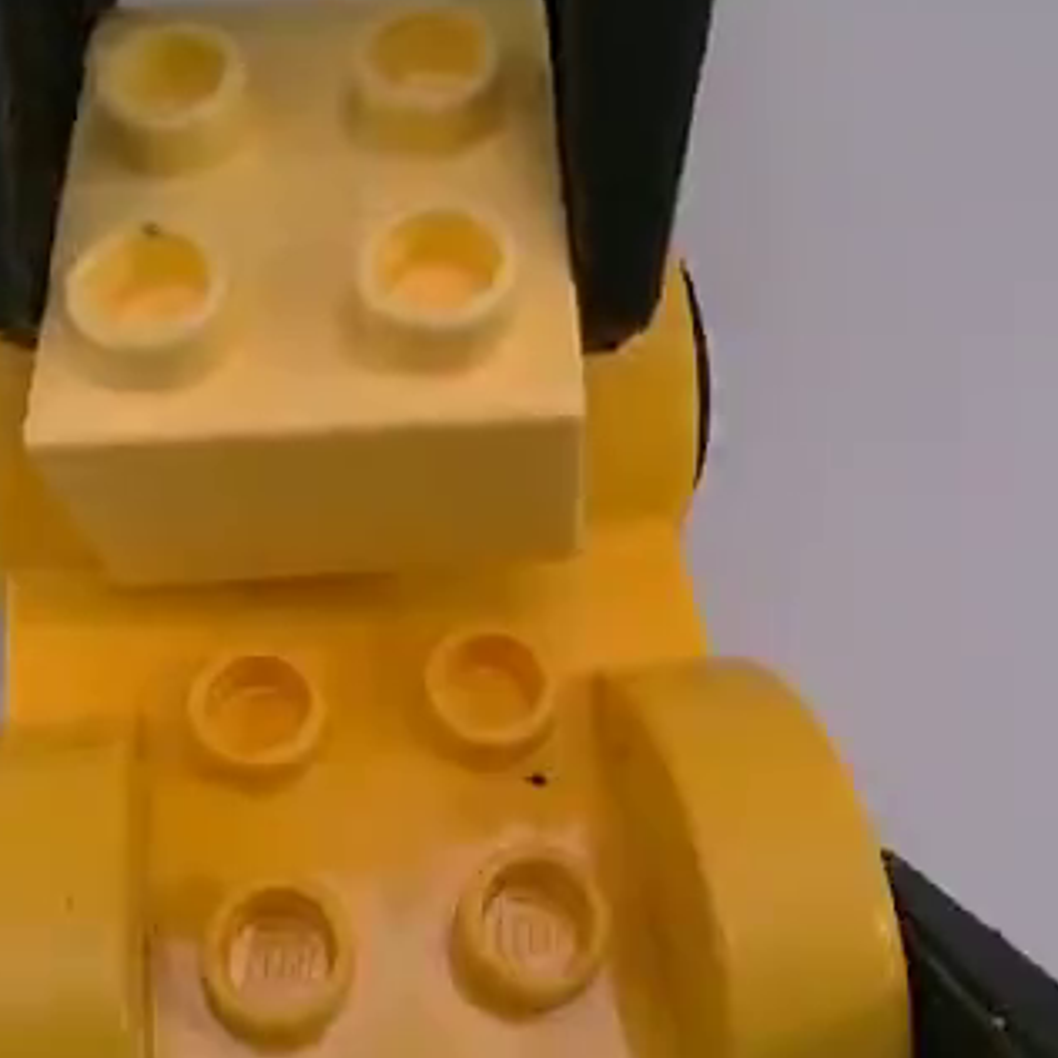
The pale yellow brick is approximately three centimetres in width.
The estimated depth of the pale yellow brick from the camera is eight centimetres.
